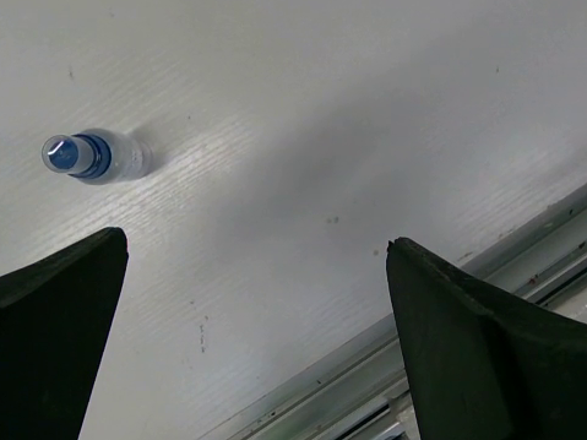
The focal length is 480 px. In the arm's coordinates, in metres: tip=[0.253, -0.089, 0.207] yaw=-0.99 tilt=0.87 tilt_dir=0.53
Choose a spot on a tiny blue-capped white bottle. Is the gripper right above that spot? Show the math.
Tiny blue-capped white bottle: at (97, 157)
Where the gripper would land: (250, 209)
Error right in the image: about -0.075 m
Error up in the image: about 0.031 m
Image right, in the arm's axes = (cos(yaw), sin(yaw)) = (cos(-0.99), sin(-0.99)) = (0.549, -0.836)
Image up, in the arm's axes = (-sin(yaw), cos(yaw)) = (0.836, 0.549)
Move = error right * image right + error up * image up = -0.075 * (0.549, -0.836) + 0.031 * (0.836, 0.549) = (-0.015, 0.080) m
New position = tip + move = (0.253, -0.089) + (-0.015, 0.080) = (0.238, -0.009) m
Length of the move = sqrt((-0.015)^2 + 0.080^2) = 0.081 m
Lined up (within 0.02 m)? 0.081 >= 0.02, so no
